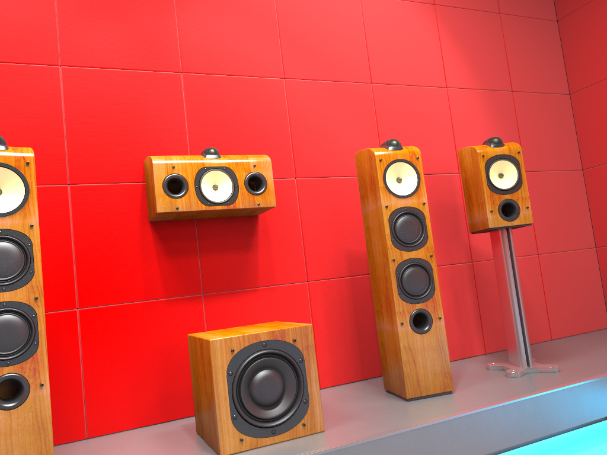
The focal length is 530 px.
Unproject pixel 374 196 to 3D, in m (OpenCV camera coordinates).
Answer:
(0.29, -0.13, 2.17)

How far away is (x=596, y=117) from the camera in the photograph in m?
3.25

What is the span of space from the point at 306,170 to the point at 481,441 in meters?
1.40

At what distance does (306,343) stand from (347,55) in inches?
64.1

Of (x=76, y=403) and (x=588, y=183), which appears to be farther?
(x=588, y=183)

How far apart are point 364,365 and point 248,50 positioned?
162cm

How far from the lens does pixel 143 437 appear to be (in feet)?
6.42

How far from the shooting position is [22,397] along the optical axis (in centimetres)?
149

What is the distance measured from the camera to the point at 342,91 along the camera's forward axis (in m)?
2.71

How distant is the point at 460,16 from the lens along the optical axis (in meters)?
3.11

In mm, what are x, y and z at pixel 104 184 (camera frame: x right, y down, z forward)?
(-823, -178, 2177)

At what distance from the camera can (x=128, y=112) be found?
7.40 ft

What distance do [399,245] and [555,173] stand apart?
169 centimetres

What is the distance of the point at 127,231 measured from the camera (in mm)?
2188

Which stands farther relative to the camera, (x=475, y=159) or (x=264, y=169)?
(x=475, y=159)

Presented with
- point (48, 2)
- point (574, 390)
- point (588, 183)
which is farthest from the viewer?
point (588, 183)

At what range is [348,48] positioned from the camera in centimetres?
276

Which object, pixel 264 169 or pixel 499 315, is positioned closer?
pixel 264 169

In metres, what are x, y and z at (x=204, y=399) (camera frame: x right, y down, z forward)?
(-0.33, 0.58, 1.77)

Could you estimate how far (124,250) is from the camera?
2.17 m

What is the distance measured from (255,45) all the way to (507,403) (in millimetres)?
1909

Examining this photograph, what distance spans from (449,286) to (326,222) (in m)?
0.79

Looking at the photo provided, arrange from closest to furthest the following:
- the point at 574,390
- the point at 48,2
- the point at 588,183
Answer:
the point at 574,390 < the point at 48,2 < the point at 588,183
